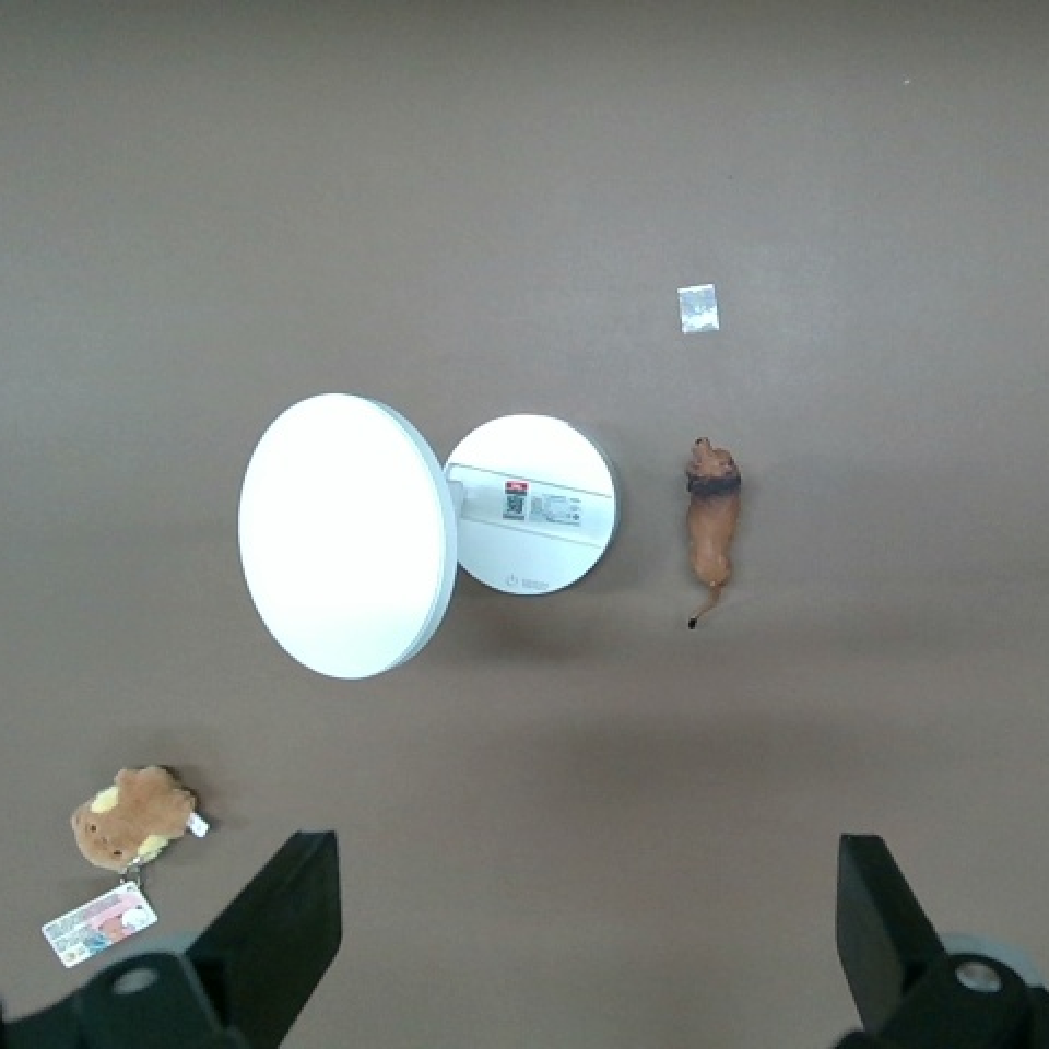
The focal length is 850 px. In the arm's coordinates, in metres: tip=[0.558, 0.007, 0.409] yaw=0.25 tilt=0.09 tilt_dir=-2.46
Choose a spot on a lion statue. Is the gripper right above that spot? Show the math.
Lion statue: pixel (709, 527)
Going straight down, the gripper lands at: (680, 548)
Gap right in the picture ≈ 0.020 m
Gap up in the picture ≈ 0.021 m
Picture right, in the arm's axes = (cos(yaw), sin(yaw)) = (cos(0.25), sin(0.25)) = (0.969, 0.247)
Picture up, in the arm's axes = (-sin(yaw), cos(yaw)) = (-0.247, 0.969)
Move = gap right × picture right + gap up × picture up = 0.020 × (0.969, 0.247) + 0.021 × (-0.247, 0.969) = (0.014, 0.025) m
New position = tip + move = (0.558, 0.007) + (0.014, 0.025) = (0.572, 0.032) m
Distance to move = √(0.014² + 0.025²) = 0.029 m
Lined up (within 0.02 m)? 0.029 ≥ 0.02, so no
